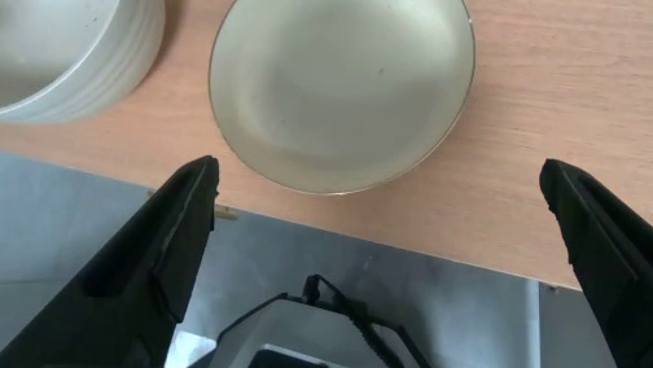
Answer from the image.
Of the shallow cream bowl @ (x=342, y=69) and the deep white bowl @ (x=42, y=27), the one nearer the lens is the shallow cream bowl.
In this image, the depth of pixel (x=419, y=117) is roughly 0.245 metres.
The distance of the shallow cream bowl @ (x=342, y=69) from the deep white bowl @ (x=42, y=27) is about 0.220 metres.
